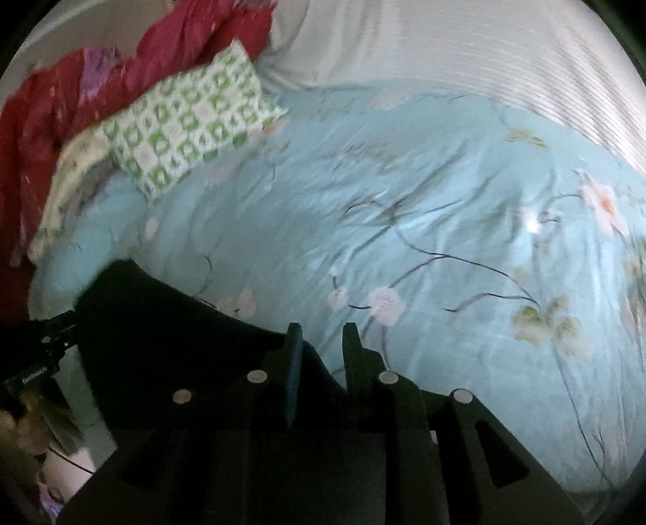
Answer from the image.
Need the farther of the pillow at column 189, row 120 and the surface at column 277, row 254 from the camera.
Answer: The pillow at column 189, row 120.
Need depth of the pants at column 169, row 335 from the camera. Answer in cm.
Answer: 16.7 centimeters.
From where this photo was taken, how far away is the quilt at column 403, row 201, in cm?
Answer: 23.3 centimeters.
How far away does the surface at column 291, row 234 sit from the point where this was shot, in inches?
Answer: 9.5 inches.
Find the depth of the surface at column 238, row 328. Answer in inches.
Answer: 6.6 inches.
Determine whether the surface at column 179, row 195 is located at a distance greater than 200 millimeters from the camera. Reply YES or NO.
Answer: YES.
